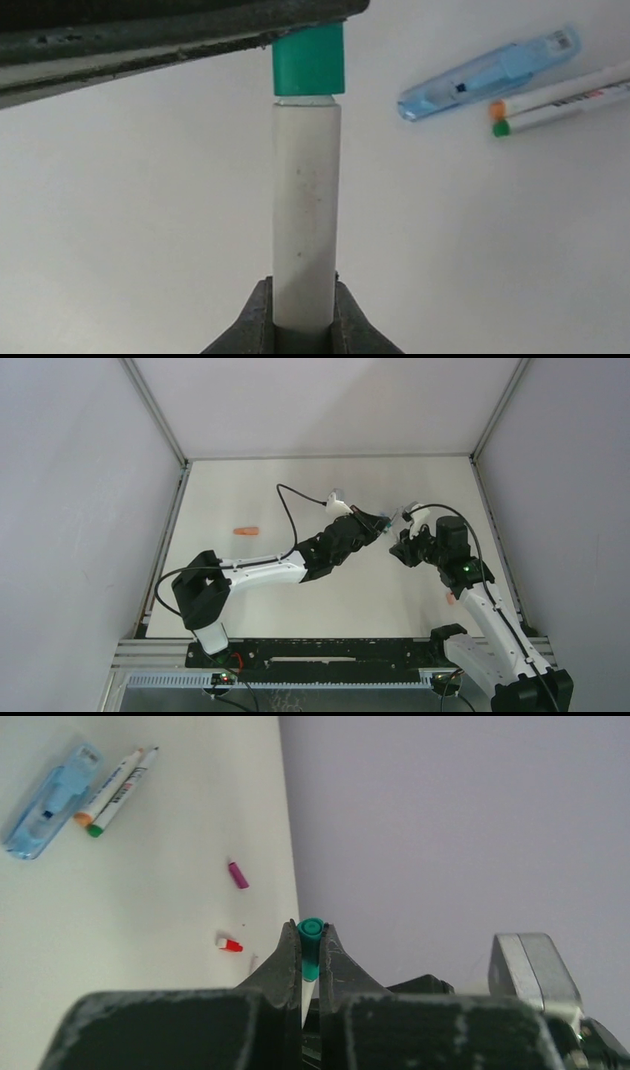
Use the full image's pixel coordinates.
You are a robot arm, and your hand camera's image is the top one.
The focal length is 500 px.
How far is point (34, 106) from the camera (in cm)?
34.7
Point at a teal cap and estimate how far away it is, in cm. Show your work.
Pixel: (307, 59)
Edges: (272, 61), (343, 58)
Apparent size = √((343 - 272)² + (61 - 58)²) = 71 px
Actual size ≈ 1.4 cm
Depth = focal length × actual size / apparent size = 500 × 1.4 / 71 = 9.9 cm
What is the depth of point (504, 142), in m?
0.311
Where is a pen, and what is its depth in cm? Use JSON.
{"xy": [306, 204], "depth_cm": 10.2}
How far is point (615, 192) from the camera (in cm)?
29.9
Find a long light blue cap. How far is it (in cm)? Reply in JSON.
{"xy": [486, 71], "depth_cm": 31.0}
